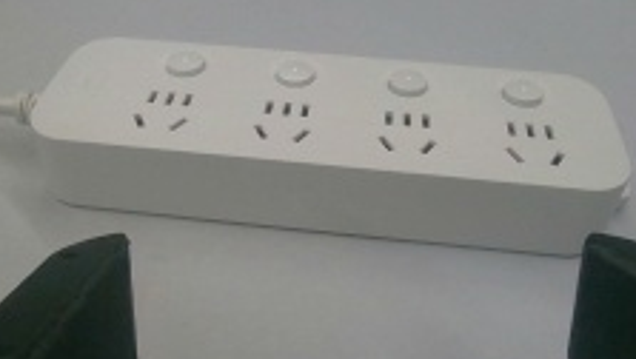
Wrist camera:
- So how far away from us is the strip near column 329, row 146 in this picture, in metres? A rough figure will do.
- 0.21m.
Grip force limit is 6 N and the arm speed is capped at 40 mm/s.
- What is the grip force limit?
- The grip force limit is 6 N.
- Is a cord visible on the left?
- Yes, a white one.
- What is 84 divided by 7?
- 84 divided by 7 is 12.
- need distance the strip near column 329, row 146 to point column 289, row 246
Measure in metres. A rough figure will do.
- 0.04m.
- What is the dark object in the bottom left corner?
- It looks like one of the gripper's dark fingers.
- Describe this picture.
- A white power strip with four round buttons and four sets of slots lies on a pale surface, with two dark gripper fingers at the bottom corners.
